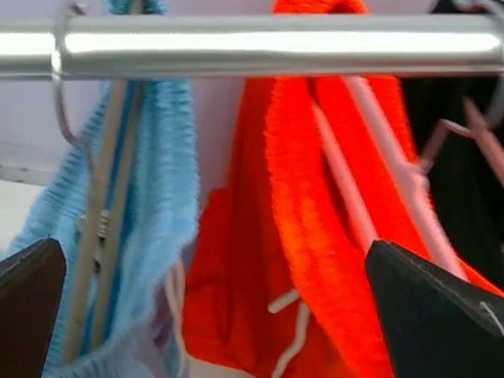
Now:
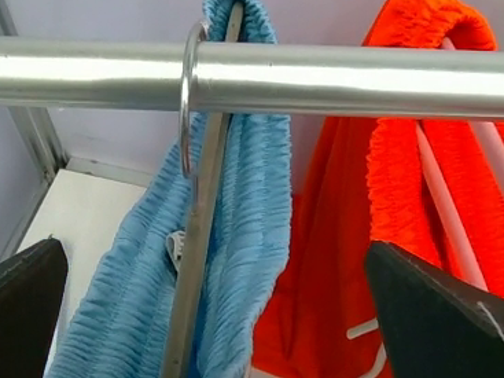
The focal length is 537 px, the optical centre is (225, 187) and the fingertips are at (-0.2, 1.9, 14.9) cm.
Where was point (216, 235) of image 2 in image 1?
[131, 216]
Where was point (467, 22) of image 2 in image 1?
[344, 3]
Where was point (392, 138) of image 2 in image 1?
[288, 114]
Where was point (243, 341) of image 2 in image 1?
[149, 298]
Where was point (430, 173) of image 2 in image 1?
[327, 147]
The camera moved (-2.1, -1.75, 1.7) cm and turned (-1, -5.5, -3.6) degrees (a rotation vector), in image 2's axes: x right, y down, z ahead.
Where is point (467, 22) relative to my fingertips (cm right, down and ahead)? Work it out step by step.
In image 1: (344, 3)
Lens distortion: small
With the camera's turn undone = (344, 3) rotated by (1, 5.5, 3.6) degrees = (412, -3)
Parallax in x = 412 - 467 = -55 px
Pixels from centre = 412 - 225 = 187 px
Depth = (focal length * move right - pixels from centre * move ahead) / parallax = (537 * (-2.1) - 187 * 1.7) / (-55) = (-1127.7 - 317.9) / (-55) = -1445.6 / (-55) = 26.3 cm
Right of the camera = (x - centre x) * depth / focal length = (467 - 225) * 26.3 / 537 = 11.9 cm
Down from the camera = (y - centre y) * depth / focal length = (22 - 187) * 26.3 / 537 = -8.1 cm
From the fingertips = (right, down, depth) - fingertips = (11.9, -8.1, 26.3) - (-0.2, 1.9, 14.9) = (12.1, -10.0, 11.4) cm
Between the fingers? no
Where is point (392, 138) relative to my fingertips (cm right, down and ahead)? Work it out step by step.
In image 1: (288, 114)
Lens distortion: small
With the camera's turn undone = (288, 114) rotated by (1, 5.5, 3.6) degrees = (346, 109)
Parallax in x = 346 - 392 = -46 px
Pixels from centre = 346 - 225 = 121 px
Depth = (focal length * move right - pixels from centre * move ahead) / parallax = (537 * (-2.1) - 121 * 1.7) / (-46) = (-1127.7 - 205.7) / (-46) = -1333.4 / (-46) = 29.0 cm
Right of the camera = (x - centre x) * depth / focal length = (392 - 225) * 29.0 / 537 = 9.0 cm
Down from the camera = (y - centre y) * depth / focal length = (138 - 187) * 29.0 / 537 = -2.6 cm
From the fingertips = (right, down, depth) - fingertips = (9.0, -2.6, 29.0) - (-0.2, 1.9, 14.9) = (9.2, -4.5, 14.1) cm
Between the fingers? no
